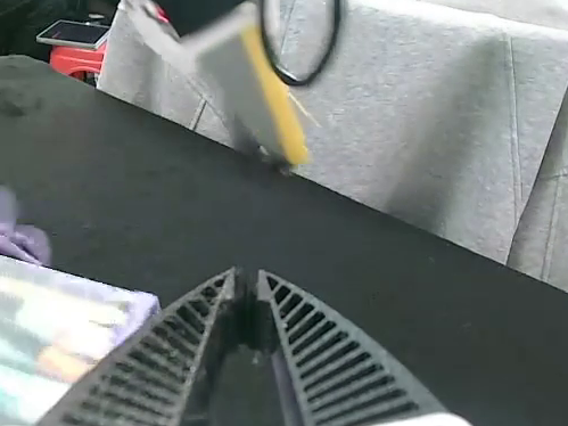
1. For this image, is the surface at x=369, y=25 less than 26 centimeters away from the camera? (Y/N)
N
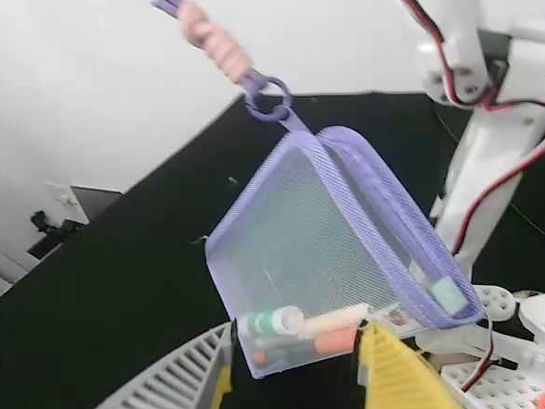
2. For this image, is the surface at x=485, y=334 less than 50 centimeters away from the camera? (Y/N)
Y
